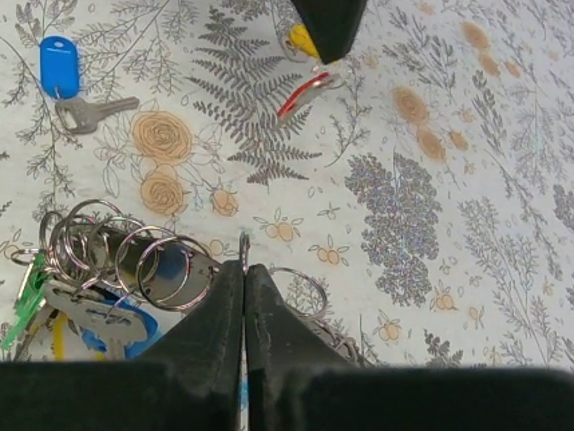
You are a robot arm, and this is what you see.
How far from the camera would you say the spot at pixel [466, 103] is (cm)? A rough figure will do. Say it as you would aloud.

fifty-one centimetres

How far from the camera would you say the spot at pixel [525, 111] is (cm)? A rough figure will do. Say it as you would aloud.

fifty-six centimetres

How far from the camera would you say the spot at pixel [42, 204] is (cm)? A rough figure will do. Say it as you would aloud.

twenty-seven centimetres

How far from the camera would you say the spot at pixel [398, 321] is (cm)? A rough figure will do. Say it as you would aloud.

thirty-five centimetres

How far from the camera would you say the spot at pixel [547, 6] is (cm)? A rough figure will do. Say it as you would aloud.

seventy-two centimetres

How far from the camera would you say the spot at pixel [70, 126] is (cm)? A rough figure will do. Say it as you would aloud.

twenty-nine centimetres

